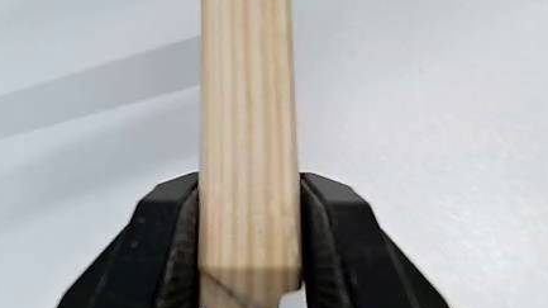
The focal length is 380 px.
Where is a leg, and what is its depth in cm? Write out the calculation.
Location: (248, 50)
Opposite edges: (201, 162), (298, 162)
Apparent size = 298 - 201 = 97 px
Real size ≈ 2.1 cm
Depth = focal length · real size / apparent size = 380 · 2.1 / 97 = 8.2 cm
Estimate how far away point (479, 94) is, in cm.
14.0
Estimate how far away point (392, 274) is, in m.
0.062
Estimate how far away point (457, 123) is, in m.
0.139
